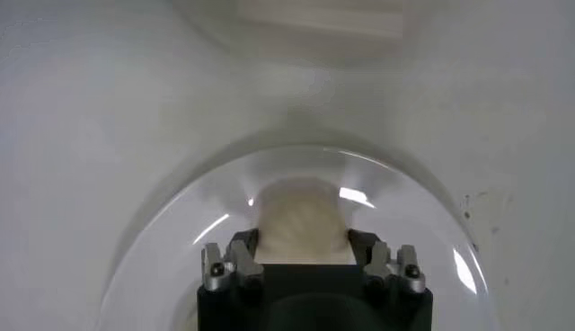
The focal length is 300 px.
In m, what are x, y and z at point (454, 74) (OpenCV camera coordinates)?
(0.159, -0.090, 0.284)

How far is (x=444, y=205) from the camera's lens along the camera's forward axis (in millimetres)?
273

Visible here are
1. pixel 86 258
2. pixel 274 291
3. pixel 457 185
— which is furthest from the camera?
pixel 457 185

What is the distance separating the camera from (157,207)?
24.7 centimetres

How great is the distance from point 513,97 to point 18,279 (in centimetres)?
46.7

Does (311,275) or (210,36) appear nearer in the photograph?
(311,275)

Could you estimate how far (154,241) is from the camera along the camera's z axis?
224 millimetres

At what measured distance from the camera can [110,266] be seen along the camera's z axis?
0.239 meters

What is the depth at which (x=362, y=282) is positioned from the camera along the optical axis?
149 mm

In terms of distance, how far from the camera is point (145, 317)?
0.227 m

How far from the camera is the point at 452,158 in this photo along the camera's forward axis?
27.7 centimetres

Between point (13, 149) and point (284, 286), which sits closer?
point (284, 286)

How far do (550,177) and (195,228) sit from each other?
336 millimetres

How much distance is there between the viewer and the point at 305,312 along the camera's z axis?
0.122 metres

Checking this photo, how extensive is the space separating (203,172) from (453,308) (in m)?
0.249

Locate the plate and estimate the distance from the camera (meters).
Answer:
(171,234), 0.228 meters

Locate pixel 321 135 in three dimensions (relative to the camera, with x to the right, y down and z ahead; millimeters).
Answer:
(27, -28, 266)
